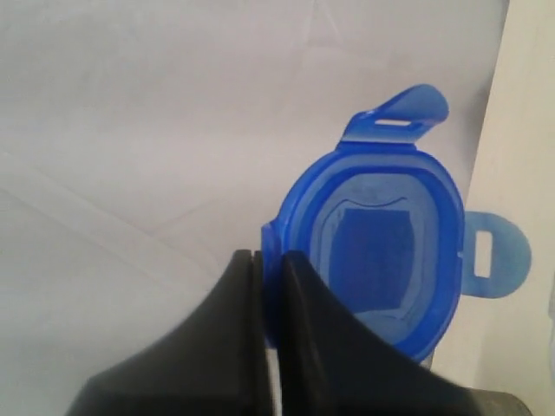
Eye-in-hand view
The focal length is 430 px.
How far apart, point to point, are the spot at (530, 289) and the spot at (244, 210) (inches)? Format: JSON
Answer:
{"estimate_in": 9.8}
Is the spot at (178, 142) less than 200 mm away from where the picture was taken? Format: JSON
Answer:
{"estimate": false}
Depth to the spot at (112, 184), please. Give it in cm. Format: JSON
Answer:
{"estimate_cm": 39.2}
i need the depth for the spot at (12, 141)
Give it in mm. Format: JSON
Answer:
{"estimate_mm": 378}
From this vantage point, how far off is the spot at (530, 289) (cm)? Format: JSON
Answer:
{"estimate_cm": 34.6}
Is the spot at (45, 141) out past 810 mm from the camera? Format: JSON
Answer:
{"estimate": false}
